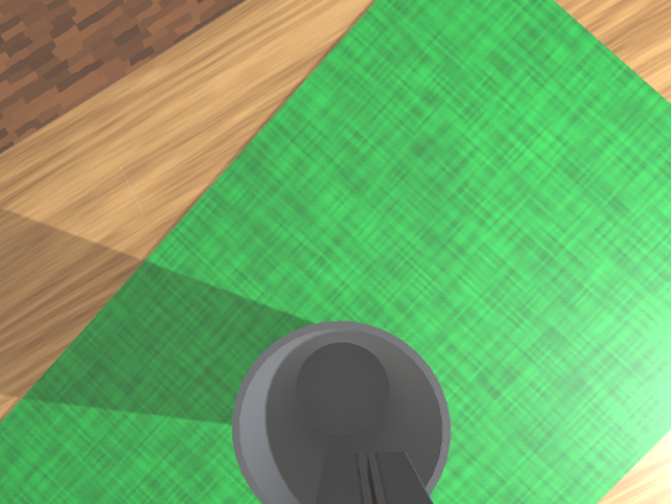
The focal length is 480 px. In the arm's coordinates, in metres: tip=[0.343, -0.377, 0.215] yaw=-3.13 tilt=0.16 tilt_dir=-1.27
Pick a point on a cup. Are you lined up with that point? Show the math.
Cup: at (334, 412)
Where the gripper would land: (356, 389)
Error right in the picture ≈ -0.012 m
Error up in the picture ≈ -0.013 m
Picture right, in the arm's axes = (cos(yaw), sin(yaw)) = (cos(-3.13), sin(-3.13)) = (-1.000, -0.012)
Picture up, in the arm's axes = (-sin(yaw), cos(yaw)) = (0.012, -1.000)
Move = error right × picture right + error up × picture up = -0.012 × (-1.000, -0.012) + (-0.013) × (0.012, -1.000) = (0.012, 0.013) m
New position = tip + move = (0.343, -0.377) + (0.012, 0.013) = (0.355, -0.364) m
Distance to move = √(0.012² + 0.013²) = 0.018 m
Lined up (within 0.02 m)? 0.018 < 0.02, so yes
